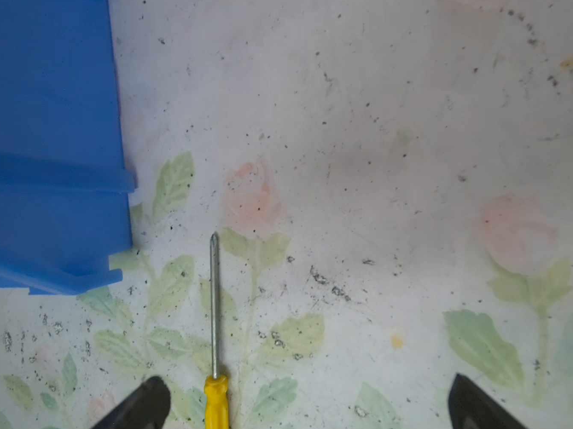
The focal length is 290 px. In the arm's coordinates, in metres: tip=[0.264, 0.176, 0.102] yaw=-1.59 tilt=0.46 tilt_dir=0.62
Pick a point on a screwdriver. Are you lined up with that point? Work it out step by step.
Screwdriver: pixel (216, 384)
Going straight down, the gripper lands at: (345, 295)
Offset right in the picture ≈ -0.087 m
Offset up in the picture ≈ -0.063 m
Picture right, in the arm's axes = (cos(yaw), sin(yaw)) = (cos(-1.59), sin(-1.59)) = (-0.019, -1.000)
Picture up, in the arm's axes = (-sin(yaw), cos(yaw)) = (1.000, -0.019)
Move = offset right * picture right + offset up * picture up = -0.087 * (-0.019, -1.000) + (-0.063) * (1.000, -0.019) = (-0.061, 0.088) m
Target = tip + move = (0.264, 0.176) + (-0.061, 0.088) = (0.203, 0.264) m
Distance to move = sqrt((-0.061)^2 + 0.088^2) = 0.107 m
Lined up (within 0.02 m)? 0.107 >= 0.02, so no
